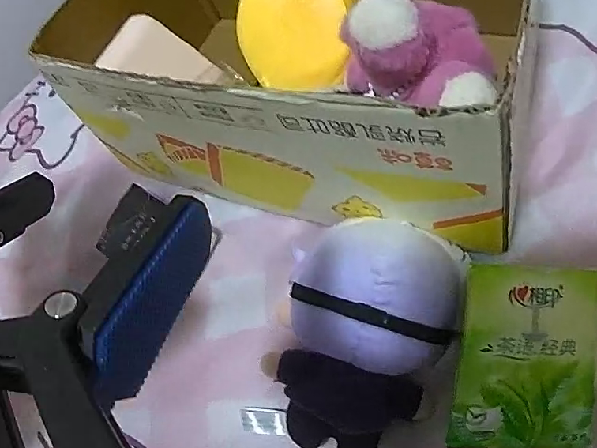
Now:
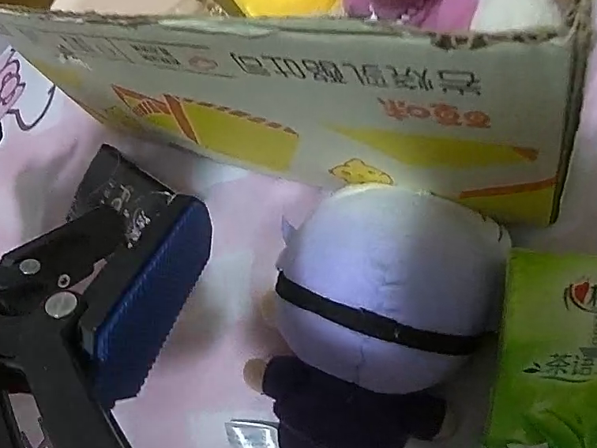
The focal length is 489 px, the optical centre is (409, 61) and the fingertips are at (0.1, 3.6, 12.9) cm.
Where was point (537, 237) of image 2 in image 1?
[491, 260]
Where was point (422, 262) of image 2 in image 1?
[406, 269]
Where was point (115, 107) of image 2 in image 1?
[151, 152]
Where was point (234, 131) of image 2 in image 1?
[259, 174]
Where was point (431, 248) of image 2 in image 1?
[413, 259]
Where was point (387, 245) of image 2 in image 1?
[381, 256]
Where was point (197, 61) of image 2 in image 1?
[248, 118]
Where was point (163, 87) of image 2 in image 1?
[208, 137]
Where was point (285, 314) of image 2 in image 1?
[297, 314]
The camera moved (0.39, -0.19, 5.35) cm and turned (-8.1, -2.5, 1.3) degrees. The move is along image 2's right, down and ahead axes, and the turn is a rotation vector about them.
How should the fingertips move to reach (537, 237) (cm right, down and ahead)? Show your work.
Match in image 1: (491, 260)
Lens distortion: too large to triangulate
Depth by eye ≈ 15.8 cm
Right of the camera ≈ 4.5 cm
Down from the camera ≈ 6.1 cm
Offset = (right, down, depth) − fingertips = (4.5, 6.1, 15.8) − (0.1, 3.6, 12.9) = (4.4, 2.5, 2.9) cm
If I closed now, would that point be between the fingertips? no
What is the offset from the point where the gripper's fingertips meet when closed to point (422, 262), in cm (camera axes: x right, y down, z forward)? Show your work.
Match in image 1: (406, 269)
Lens distortion: too large to triangulate
Depth by eye ≈ 12.5 cm
Right of the camera ≈ 0.4 cm
Down from the camera ≈ 5.5 cm
Offset = (right, down, depth) − fingertips = (0.4, 5.5, 12.5) − (0.1, 3.6, 12.9) = (0.3, 1.9, -0.4) cm
If I closed now, would that point be between the fingertips? maybe
